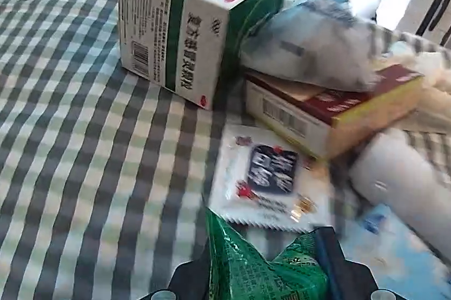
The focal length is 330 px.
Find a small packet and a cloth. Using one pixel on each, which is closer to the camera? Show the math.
Small packet: at (270, 185), depth: about 19.0 cm
Cloth: at (26, 181), depth: about 15.1 cm
Depths: 15.1 < 19.0
Closer: cloth
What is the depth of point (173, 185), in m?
0.177
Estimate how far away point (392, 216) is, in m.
0.178
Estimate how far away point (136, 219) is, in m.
0.159
